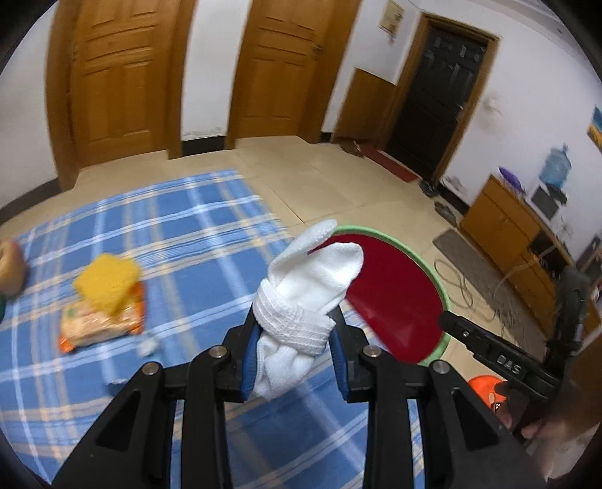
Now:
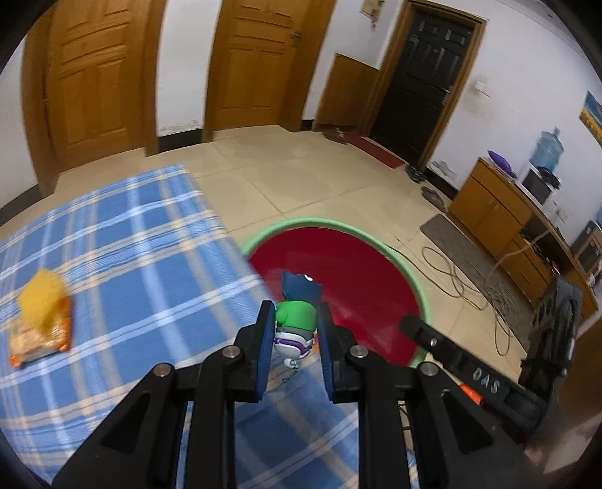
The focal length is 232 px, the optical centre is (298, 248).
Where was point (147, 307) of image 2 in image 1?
[227, 293]
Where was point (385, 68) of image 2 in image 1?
[401, 83]
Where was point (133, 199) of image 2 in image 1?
[194, 198]
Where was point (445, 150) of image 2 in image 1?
[457, 166]
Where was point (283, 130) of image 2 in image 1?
[302, 141]
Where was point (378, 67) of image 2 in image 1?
[395, 82]
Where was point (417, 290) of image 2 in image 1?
[442, 293]
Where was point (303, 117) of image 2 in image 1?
[322, 129]
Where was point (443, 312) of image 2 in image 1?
hidden
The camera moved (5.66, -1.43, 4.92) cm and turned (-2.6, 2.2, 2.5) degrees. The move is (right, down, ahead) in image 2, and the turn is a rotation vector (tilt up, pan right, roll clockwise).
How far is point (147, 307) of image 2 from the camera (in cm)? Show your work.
In image 1: (227, 293)
Lens distortion: too large to triangulate
Depth by eye ≈ 16.6 cm
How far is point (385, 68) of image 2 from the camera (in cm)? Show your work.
In image 1: (401, 83)
Lens distortion: too large to triangulate
Depth by eye ≈ 187.5 cm
